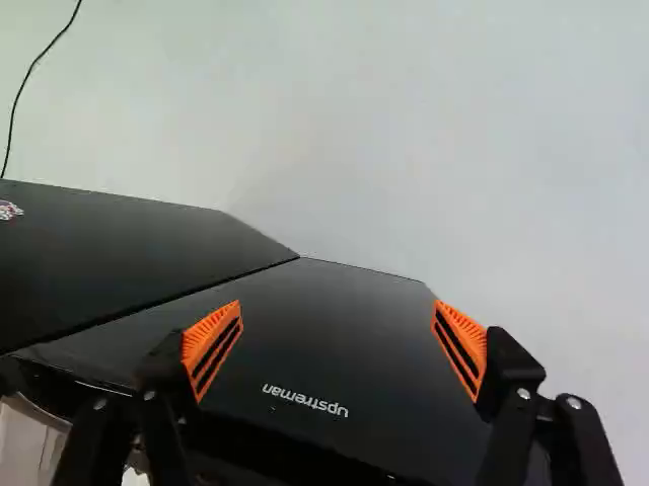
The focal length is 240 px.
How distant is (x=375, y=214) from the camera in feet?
2.908

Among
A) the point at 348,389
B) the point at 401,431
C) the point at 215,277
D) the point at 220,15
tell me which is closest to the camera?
the point at 401,431

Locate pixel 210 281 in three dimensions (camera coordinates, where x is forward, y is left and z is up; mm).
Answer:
(423, 218, -49)

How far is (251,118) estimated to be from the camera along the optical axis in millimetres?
941

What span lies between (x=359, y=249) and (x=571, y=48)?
94.2 cm

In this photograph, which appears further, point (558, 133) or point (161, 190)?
point (161, 190)

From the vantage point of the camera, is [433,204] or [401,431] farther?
[433,204]

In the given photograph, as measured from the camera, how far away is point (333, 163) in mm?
900

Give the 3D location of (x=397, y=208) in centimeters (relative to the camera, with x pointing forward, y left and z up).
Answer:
(87.1, -22.3, 16.5)

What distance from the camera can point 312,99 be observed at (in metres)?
0.894

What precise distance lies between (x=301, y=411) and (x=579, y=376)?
111.4cm

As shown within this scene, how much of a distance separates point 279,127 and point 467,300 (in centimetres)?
94.3

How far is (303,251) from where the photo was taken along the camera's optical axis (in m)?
0.951

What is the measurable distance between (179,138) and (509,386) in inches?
50.18

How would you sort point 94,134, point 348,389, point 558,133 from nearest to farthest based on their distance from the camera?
1. point 348,389
2. point 558,133
3. point 94,134

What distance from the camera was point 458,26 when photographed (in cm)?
78.8

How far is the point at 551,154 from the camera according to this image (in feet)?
2.530

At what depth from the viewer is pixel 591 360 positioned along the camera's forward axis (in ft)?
2.607

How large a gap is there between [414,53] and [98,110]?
4.477 ft

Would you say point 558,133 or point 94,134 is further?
point 94,134

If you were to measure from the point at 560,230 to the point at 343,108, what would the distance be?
84.5 centimetres

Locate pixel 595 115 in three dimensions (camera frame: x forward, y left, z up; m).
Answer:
(0.740, -0.830, 0.441)

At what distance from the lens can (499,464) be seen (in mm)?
79
